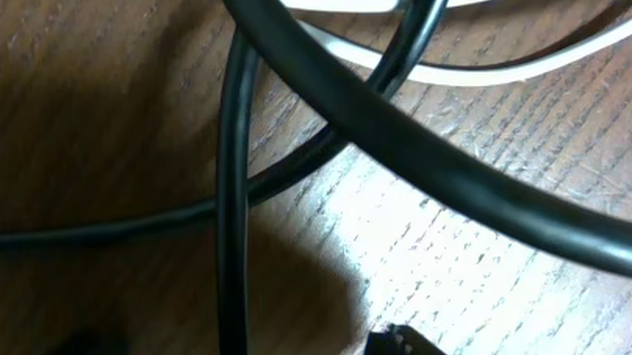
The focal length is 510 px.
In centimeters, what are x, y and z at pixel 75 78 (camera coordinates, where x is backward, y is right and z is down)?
(-8.1, -4.1, -1.7)

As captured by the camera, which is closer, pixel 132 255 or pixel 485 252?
pixel 132 255

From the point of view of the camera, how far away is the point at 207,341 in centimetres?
9.8

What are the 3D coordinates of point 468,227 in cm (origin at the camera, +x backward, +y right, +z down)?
(-10.9, 3.1, 1.0)

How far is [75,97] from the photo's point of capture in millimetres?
82

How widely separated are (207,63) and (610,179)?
0.289 feet

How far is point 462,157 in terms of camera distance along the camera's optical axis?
4.3 centimetres

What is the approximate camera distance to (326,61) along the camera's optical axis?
0.146 feet

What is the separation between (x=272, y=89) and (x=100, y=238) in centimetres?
4.0

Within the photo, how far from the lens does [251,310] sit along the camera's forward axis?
0.099m

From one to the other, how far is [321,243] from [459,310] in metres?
0.035

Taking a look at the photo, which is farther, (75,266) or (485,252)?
(485,252)

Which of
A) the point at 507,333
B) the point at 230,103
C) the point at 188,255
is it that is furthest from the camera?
the point at 507,333

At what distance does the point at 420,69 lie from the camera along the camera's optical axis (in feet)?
0.312

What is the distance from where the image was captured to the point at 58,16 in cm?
7.9

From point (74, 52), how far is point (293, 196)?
4.7 cm

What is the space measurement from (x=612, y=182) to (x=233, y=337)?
0.087m

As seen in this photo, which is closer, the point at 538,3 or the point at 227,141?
the point at 227,141

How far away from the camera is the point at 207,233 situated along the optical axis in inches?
3.68

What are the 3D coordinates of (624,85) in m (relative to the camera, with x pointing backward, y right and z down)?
(-0.112, 0.062, -0.019)

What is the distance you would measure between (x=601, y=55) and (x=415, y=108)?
0.132ft

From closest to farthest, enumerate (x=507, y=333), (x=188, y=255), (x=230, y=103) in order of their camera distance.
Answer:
(x=230, y=103) → (x=188, y=255) → (x=507, y=333)

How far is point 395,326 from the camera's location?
10.9 cm
